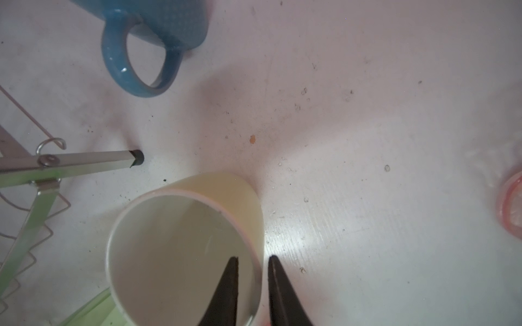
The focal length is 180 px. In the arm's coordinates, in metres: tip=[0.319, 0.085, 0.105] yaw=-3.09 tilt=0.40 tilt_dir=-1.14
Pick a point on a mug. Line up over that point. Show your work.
Mug: pixel (167, 23)
Going straight down, the gripper lands at: (262, 206)
Error right in the image ≈ -0.057 m
Error up in the image ≈ 0.134 m
Image right, in the arm's axes = (cos(yaw), sin(yaw)) = (cos(-3.09), sin(-3.09)) = (-0.999, -0.052)
Image up, in the arm's axes = (-sin(yaw), cos(yaw)) = (0.052, -0.999)
Move = error right × image right + error up × image up = -0.057 × (-0.999, -0.052) + 0.134 × (0.052, -0.999) = (0.064, -0.131) m
New position = tip + move = (0.319, 0.085) + (0.064, -0.131) = (0.383, -0.046) m
Length of the move = √(0.064² + (-0.131)²) = 0.146 m
Lined up to begin with (within 0.02 m)? 0.146 ≥ 0.02, so no
